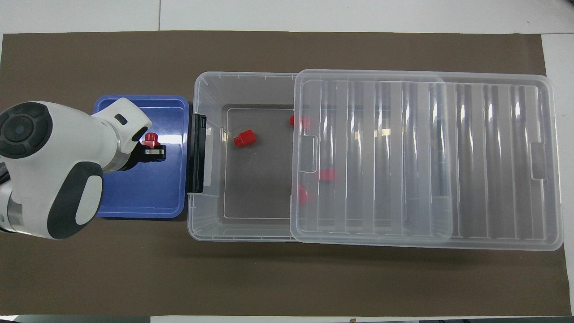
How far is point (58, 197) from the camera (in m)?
0.381
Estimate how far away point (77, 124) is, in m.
0.393
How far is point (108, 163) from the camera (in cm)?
47.6
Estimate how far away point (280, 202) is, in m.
0.838
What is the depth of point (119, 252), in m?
0.821
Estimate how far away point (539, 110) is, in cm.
67.8
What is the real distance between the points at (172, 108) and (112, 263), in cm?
44.7
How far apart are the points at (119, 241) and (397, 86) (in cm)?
81.4
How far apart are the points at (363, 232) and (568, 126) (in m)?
0.715
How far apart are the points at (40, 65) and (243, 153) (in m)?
0.647
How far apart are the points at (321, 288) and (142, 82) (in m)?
0.760
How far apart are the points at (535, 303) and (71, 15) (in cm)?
153.6
